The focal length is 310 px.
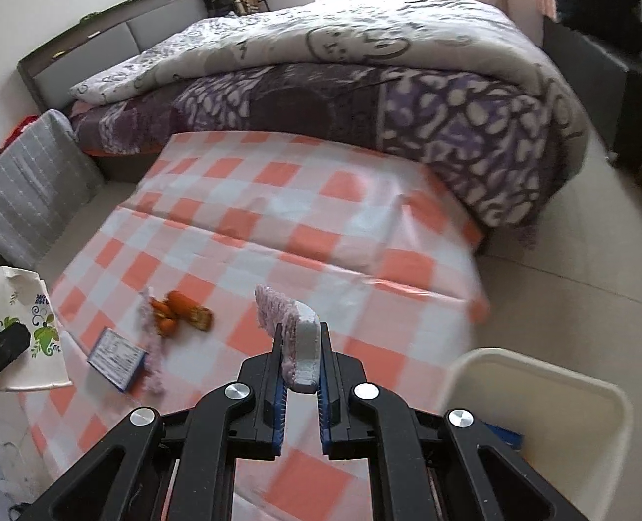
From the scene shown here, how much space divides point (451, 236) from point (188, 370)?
1.131 feet

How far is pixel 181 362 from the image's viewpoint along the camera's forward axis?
11.52 inches

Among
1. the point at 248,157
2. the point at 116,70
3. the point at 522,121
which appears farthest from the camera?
the point at 116,70

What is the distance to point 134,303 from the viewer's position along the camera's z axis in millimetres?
360

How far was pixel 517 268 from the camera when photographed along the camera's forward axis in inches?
22.47

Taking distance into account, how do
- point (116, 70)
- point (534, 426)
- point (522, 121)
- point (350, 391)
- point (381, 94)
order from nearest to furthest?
point (350, 391) < point (534, 426) < point (522, 121) < point (381, 94) < point (116, 70)

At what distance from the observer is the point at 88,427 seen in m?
0.250

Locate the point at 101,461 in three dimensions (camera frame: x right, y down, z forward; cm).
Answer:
(-4.5, 4.3, 4.1)

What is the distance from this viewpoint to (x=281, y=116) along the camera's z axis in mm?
525

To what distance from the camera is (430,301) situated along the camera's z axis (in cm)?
28.4

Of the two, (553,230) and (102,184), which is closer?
(553,230)

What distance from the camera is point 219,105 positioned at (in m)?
0.584

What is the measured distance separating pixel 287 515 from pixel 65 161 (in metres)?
1.592

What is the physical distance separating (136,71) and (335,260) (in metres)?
1.589

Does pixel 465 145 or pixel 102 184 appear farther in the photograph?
pixel 102 184

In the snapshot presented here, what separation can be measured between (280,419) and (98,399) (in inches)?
14.03

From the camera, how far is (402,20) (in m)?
0.492

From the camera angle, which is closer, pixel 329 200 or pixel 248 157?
pixel 329 200

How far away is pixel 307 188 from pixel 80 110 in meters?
1.535

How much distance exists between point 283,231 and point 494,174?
30.9cm

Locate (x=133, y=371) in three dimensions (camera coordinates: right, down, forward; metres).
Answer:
(-0.206, 0.124, 0.275)

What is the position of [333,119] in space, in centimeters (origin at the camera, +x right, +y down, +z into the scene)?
(2.4, -24.1, 48.5)

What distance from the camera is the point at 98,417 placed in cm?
25.8
